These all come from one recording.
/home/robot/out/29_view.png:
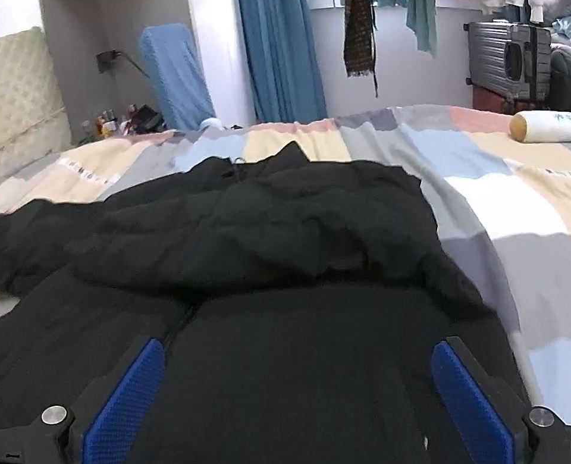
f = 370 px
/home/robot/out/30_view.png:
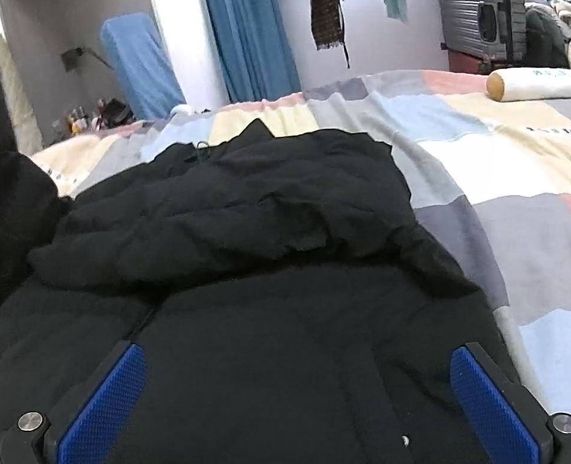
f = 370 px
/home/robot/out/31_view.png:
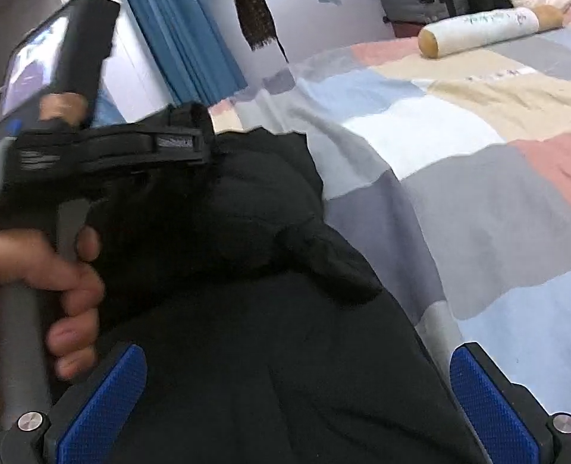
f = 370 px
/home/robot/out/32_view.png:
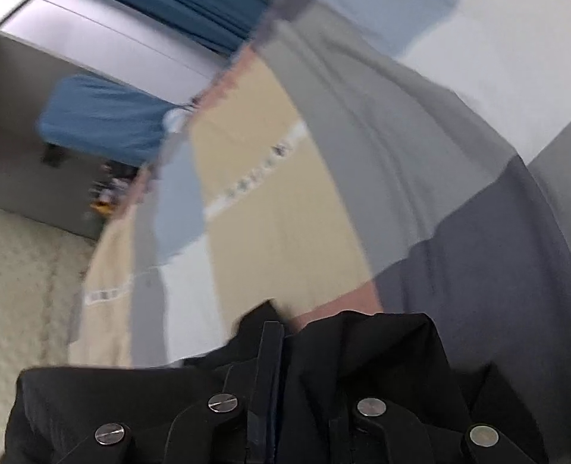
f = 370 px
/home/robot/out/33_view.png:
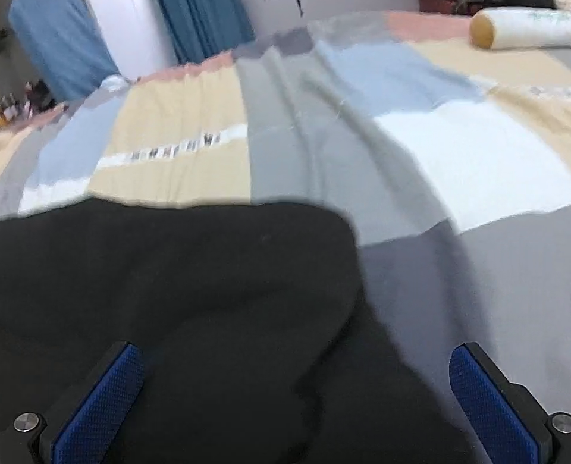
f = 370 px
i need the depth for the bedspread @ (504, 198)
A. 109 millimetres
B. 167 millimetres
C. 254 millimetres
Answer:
C
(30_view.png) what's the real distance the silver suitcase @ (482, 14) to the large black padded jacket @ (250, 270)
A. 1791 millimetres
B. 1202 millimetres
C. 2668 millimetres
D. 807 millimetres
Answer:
A
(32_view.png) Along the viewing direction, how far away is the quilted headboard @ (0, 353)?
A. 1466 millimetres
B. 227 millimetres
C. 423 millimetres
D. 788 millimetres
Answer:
D
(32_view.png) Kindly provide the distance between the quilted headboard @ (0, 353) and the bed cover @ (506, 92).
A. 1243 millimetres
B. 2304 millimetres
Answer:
A
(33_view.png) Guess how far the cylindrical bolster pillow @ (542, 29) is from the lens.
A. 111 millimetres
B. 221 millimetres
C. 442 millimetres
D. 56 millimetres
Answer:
C
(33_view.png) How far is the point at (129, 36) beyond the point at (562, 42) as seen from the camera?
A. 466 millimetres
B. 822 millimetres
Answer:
B
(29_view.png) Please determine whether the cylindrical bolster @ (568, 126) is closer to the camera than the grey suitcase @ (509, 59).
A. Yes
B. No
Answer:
A
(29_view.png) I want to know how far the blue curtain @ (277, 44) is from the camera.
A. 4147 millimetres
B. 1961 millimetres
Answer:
B
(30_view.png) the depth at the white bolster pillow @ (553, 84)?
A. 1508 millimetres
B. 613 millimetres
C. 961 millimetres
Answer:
B
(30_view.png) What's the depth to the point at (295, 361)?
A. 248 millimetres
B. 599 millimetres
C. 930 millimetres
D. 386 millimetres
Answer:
A
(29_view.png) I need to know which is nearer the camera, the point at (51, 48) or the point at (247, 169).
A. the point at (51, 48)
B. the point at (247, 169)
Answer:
B
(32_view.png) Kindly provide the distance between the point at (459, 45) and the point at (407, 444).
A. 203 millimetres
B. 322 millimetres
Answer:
B
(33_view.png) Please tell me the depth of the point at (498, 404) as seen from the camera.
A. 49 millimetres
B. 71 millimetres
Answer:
B
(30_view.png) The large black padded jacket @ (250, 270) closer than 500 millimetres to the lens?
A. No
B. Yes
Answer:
B
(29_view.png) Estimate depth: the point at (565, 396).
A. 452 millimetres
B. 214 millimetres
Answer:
B
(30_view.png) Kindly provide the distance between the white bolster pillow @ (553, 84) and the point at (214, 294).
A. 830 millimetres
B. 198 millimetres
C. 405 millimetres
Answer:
A
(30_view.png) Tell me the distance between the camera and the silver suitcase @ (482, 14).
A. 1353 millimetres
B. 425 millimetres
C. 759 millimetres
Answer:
A
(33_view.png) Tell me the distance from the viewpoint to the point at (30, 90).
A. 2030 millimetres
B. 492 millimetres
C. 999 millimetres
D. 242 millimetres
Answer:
C
